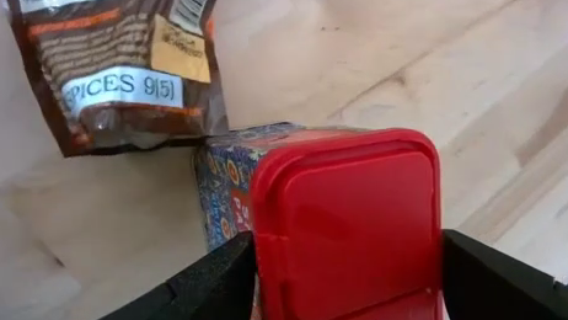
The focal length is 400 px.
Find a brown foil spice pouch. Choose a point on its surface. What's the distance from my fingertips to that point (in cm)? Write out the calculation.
Where the fingertips would meet: pixel (347, 247), depth: about 11.0 cm
Brown foil spice pouch: pixel (117, 44), depth: about 10.6 cm
Ahead = object depth - fingertip depth = 10.6 - 11.0 = -0.4 cm
Right of the fingertips: about -6.2 cm
Down from the fingertips: about -5.5 cm
Total distance = sqrt(ahead^2 + right^2 + down^2) = sqrt((-0.4)^2 + (-6.2)^2 + (-5.5)^2) = 8.3 cm
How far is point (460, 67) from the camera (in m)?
0.19
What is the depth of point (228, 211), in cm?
11.6
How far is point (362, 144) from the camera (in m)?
0.09
